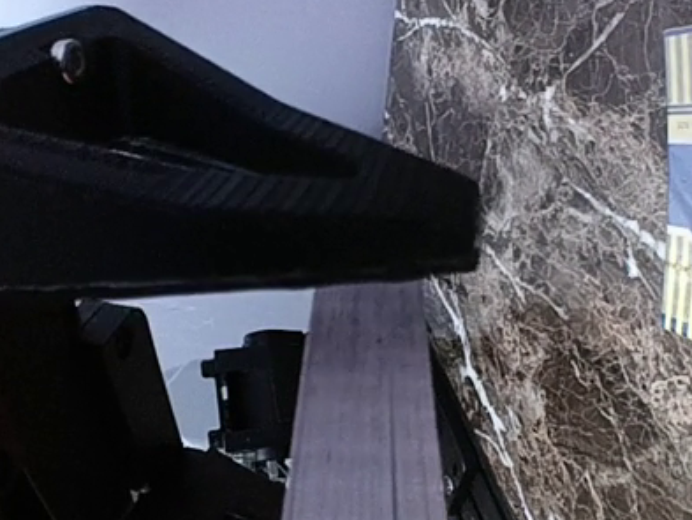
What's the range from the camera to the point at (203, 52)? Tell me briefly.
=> It's roughly 45.9 centimetres from the lens.
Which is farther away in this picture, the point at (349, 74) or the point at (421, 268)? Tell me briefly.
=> the point at (349, 74)
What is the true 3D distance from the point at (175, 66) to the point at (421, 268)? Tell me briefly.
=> It's about 5.1 centimetres.
